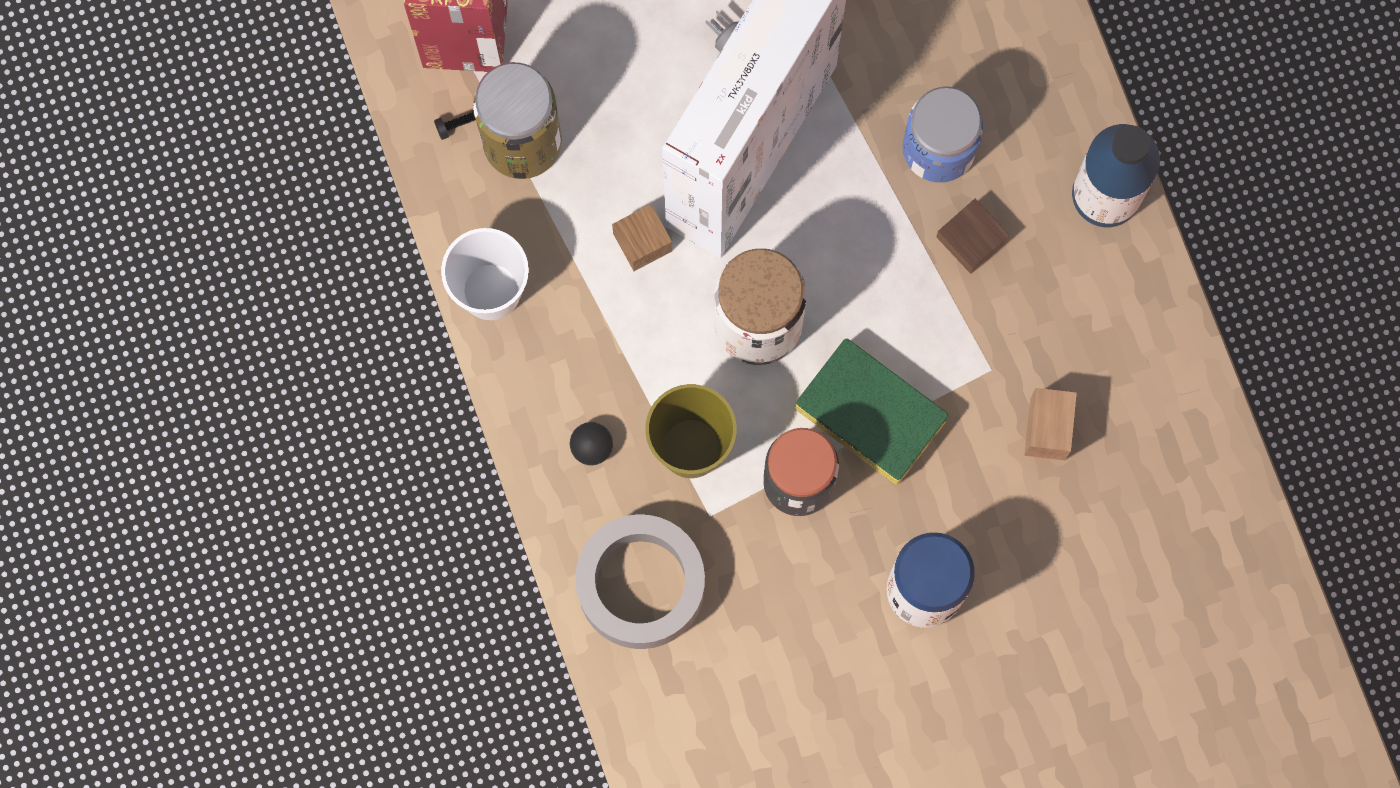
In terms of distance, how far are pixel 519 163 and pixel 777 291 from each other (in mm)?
265

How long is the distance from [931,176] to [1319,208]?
1.114 metres

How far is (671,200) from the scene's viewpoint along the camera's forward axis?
9.135 feet

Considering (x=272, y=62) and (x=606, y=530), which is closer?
(x=606, y=530)

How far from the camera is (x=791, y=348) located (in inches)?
112.57

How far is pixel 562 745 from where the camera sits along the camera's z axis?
375.4 centimetres

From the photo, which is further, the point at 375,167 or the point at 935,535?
the point at 375,167

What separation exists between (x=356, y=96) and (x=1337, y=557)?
1.254 m

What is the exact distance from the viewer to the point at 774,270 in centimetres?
274.7

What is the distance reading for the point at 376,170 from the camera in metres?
3.874

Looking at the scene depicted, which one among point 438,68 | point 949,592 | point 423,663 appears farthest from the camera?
point 423,663

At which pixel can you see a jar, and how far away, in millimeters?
(517, 120), 2765 millimeters

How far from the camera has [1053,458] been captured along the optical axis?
285.6 cm

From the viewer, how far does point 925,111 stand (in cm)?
281.5

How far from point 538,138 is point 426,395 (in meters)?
1.077

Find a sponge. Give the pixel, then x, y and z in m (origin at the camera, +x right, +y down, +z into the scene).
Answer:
[871, 411], at (0.146, 0.015, 2.833)

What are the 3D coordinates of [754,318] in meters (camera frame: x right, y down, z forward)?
(0.045, -0.062, 2.740)

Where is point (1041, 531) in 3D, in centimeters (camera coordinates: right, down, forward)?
(29.3, 11.8, 284.8)

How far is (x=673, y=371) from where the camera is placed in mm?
2873
